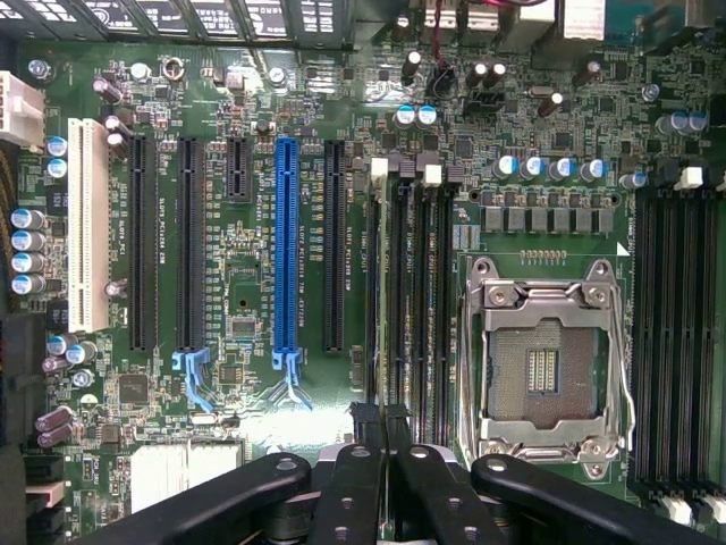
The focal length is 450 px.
Question: Along the viewing direction, how far away is the motherboard at (250, 227)? (Unit: meters)
Answer: 0.197 m

Question: Can you tell how far the empty processor socket at (542, 363) is from the camera? (Unit: meters)
Answer: 0.204 m

Question: Kindly provide the distance between pixel (433, 89) and the empty processor socket at (542, 363). (Unit: meters)
Answer: 0.133 m

Question: Guess how far pixel (346, 118) is from the lens. (Unit: meters)
Answer: 0.199 m

Question: Let me know whether pixel (621, 330) is farther from the camera than 0.4 m.
Answer: no

Question: How far is pixel (351, 158) from me, looking through this camera? (Unit: meters)
Answer: 0.199 m

